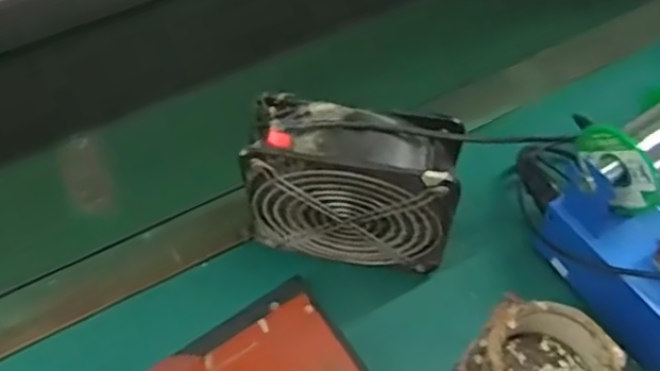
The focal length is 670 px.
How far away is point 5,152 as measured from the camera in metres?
0.594

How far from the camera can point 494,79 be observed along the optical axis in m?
0.705

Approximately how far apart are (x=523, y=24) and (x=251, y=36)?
1.192ft

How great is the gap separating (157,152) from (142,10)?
19.7 cm

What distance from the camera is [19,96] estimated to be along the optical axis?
1.986 ft

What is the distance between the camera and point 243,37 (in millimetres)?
907

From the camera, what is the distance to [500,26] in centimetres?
79.2

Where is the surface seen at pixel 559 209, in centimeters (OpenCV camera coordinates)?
(17.2, 1.6, 51.3)

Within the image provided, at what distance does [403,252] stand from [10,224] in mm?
348

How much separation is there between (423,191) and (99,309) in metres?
0.277

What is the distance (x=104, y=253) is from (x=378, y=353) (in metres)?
0.231

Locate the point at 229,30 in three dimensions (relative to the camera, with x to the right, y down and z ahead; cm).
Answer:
(-14.1, -21.7, 90.2)

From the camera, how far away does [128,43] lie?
86.8 cm

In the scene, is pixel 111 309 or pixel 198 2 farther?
pixel 198 2

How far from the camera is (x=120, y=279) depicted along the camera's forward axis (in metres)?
0.546

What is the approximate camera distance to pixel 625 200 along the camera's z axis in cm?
48.2

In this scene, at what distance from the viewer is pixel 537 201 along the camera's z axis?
0.554 metres

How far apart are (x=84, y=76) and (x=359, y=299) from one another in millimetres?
519

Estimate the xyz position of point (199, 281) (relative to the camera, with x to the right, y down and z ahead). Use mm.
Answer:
(-107, 75, 557)
